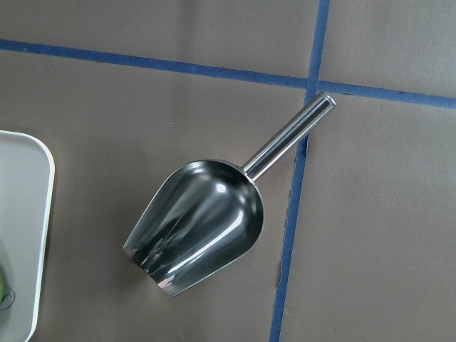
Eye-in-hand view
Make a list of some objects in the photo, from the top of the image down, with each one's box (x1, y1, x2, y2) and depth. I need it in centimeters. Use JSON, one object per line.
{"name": "metal scoop", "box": [123, 94, 336, 296], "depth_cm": 30.3}
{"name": "white plastic tray", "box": [0, 130, 54, 342], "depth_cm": 33.0}

